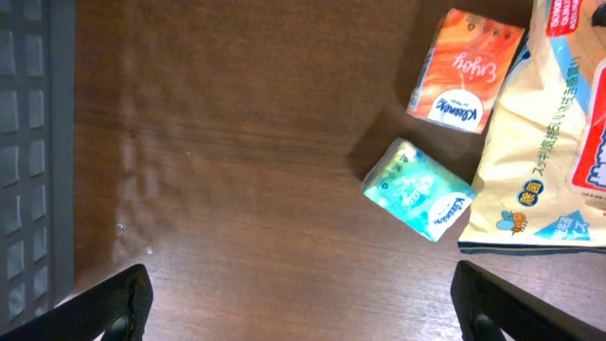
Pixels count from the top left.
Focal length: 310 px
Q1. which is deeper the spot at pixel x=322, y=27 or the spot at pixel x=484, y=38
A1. The spot at pixel x=322, y=27 lies farther out.

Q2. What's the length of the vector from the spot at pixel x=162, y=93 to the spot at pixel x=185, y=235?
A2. 13.2 centimeters or so.

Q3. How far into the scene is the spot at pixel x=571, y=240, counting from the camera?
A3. 20.4 centimeters or so.

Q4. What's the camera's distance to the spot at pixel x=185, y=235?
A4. I'd estimate 29.3 centimeters.

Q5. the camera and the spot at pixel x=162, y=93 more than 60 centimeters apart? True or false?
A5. false

